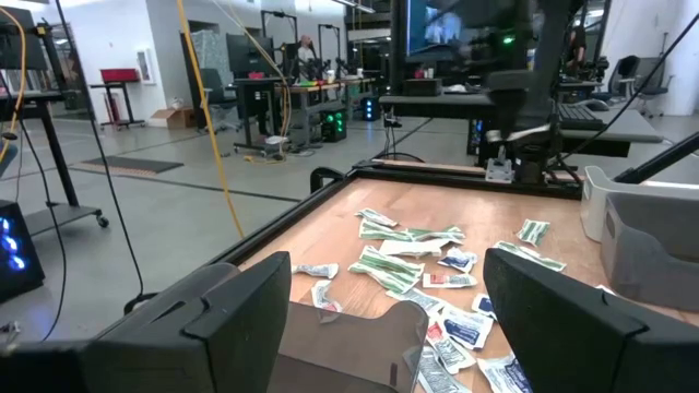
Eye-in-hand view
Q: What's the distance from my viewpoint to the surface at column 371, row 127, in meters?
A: 5.39 m.
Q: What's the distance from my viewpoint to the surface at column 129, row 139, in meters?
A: 5.07 m.
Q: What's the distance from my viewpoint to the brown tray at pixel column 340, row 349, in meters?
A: 0.31 m.
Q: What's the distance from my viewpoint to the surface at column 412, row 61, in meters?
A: 1.14 m.
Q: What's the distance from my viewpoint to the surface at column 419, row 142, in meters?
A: 3.97 m.
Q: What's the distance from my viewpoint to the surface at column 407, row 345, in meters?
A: 0.32 m.
